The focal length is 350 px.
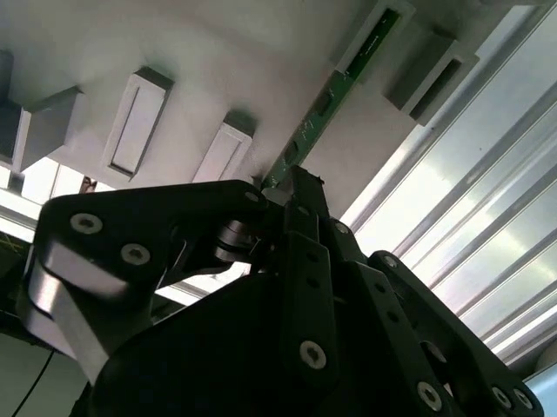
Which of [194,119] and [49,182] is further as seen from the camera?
[49,182]

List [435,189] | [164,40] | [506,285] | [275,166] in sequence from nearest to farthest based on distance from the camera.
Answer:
[164,40], [275,166], [435,189], [506,285]

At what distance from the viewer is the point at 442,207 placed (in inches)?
8.58

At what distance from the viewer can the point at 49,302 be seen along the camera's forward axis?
0.243 feet

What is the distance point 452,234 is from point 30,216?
0.917ft

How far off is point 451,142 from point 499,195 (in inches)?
2.03

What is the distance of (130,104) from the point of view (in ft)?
0.550

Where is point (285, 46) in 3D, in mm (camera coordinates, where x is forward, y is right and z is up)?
(163, 4, 76)

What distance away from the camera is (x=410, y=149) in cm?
19.8

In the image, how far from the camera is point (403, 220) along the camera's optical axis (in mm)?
224

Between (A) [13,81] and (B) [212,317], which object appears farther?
(A) [13,81]

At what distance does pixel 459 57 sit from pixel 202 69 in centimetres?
11.6

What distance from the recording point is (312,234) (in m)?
0.112

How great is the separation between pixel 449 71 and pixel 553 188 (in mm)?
122

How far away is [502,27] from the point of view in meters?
0.165

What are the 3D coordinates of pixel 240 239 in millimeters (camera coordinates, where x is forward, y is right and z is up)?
(112, -12, -11)

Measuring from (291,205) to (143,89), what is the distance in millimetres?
97

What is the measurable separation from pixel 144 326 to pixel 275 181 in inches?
4.83

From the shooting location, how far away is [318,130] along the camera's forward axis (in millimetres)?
163

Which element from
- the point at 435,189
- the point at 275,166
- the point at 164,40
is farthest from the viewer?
the point at 435,189

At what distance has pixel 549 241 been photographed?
0.230 meters

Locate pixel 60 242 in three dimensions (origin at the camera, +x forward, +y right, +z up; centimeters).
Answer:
(6.7, -4.3, -0.7)

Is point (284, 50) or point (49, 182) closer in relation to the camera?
point (284, 50)
